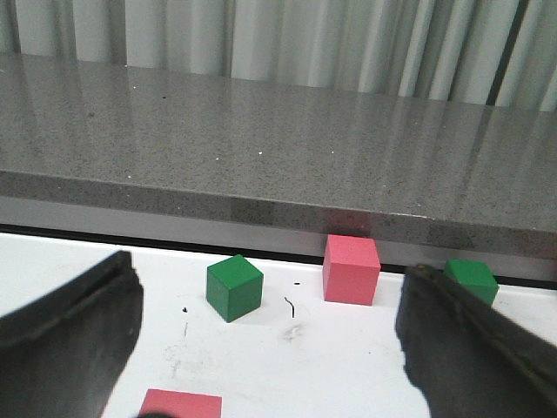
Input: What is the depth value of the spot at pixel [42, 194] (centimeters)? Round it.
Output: 57 centimeters
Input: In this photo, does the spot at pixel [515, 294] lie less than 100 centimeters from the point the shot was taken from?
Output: yes
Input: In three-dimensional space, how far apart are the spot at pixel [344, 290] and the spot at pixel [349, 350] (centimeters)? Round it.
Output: 8 centimeters
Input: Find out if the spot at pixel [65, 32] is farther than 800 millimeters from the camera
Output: yes
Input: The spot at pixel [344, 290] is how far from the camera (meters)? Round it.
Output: 0.52 meters
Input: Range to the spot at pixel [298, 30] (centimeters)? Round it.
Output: 111 centimeters
